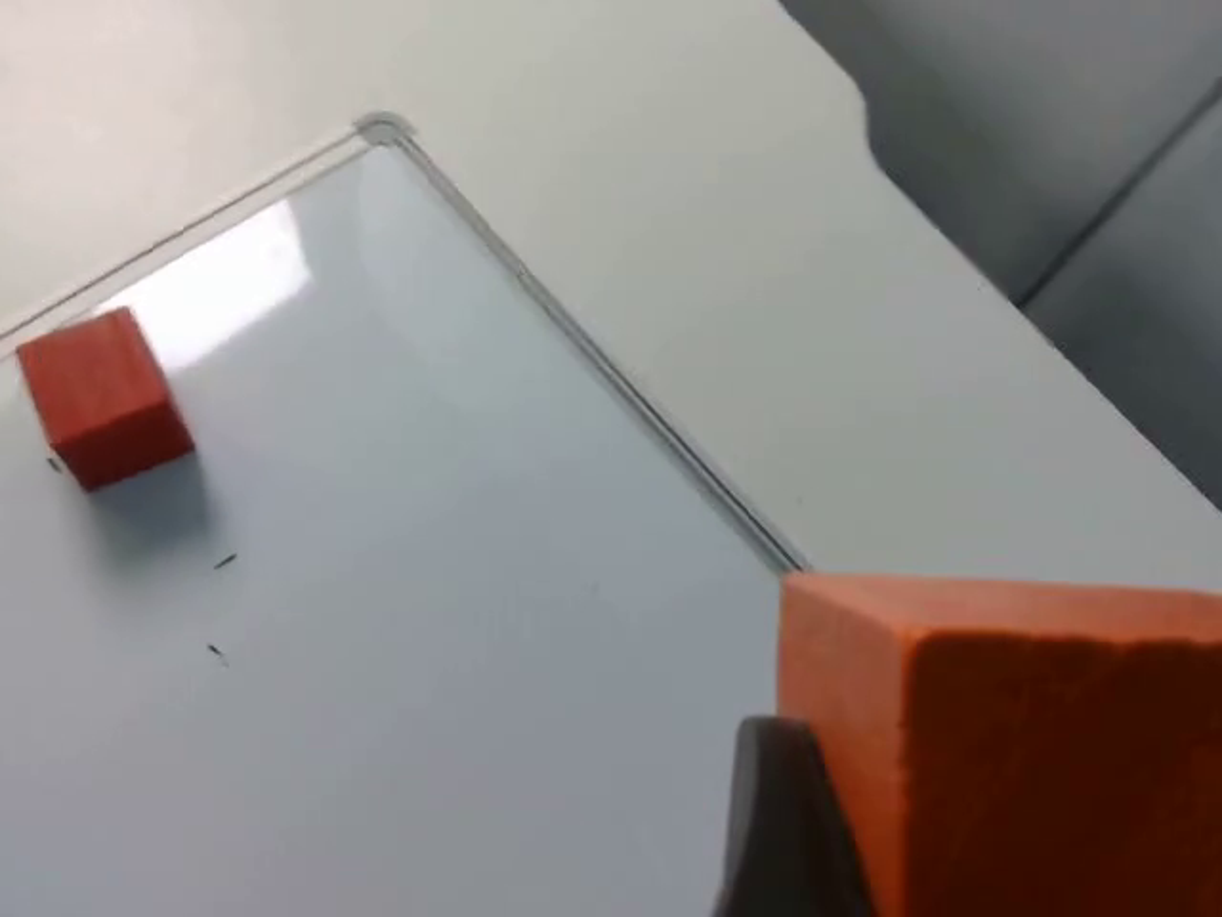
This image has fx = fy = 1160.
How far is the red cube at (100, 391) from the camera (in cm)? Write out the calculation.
Actual size ~ 6.8 cm
Edge pixels: (74, 325), (134, 474)
Size in the image = sqrt((134 - 74)**2 + (474 - 325)**2) = 161 px
Distance = focal length * actual size / size in the image = 1160 * 6.8 / 161 = 49.0 cm
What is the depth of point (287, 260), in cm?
56.3
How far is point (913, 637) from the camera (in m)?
0.089
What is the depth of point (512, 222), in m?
0.591
